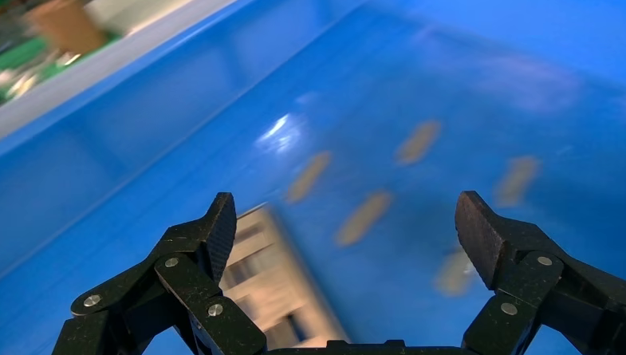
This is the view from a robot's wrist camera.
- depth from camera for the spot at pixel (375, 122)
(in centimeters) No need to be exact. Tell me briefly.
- 27 cm.
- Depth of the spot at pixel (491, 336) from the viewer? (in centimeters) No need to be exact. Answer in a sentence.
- I'd estimate 7 cm.
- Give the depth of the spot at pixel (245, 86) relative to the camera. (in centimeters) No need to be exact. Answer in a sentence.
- It's about 29 cm away.
